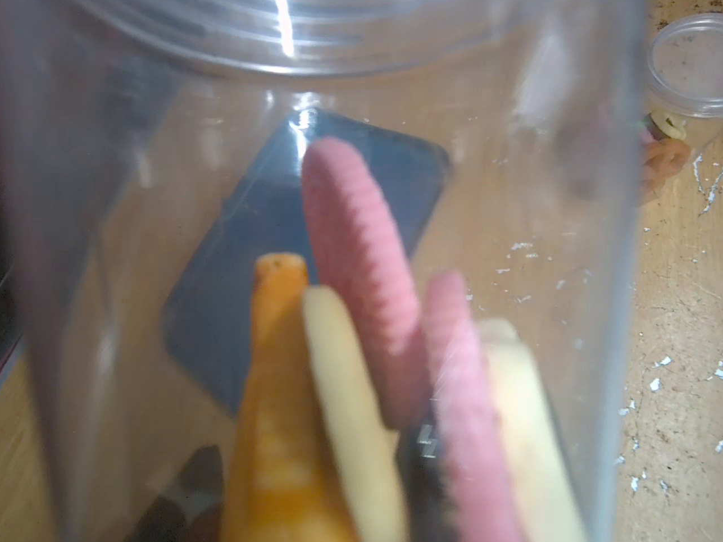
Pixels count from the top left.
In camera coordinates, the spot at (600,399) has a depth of three hundred two millimetres.
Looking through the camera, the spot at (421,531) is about sixty-six millimetres away.
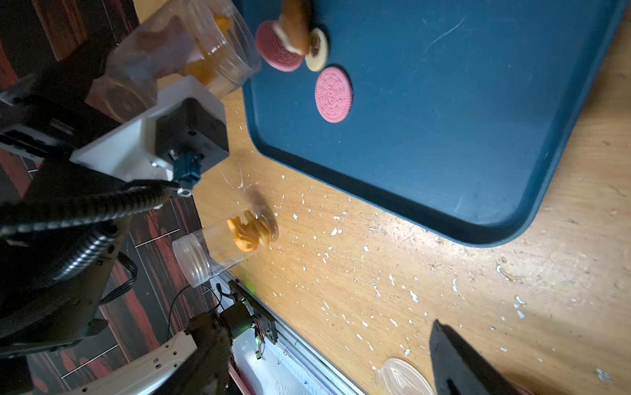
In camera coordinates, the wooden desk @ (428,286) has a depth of two hundred fifteen millimetres.
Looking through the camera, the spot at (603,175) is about one hundred sixteen millimetres away.
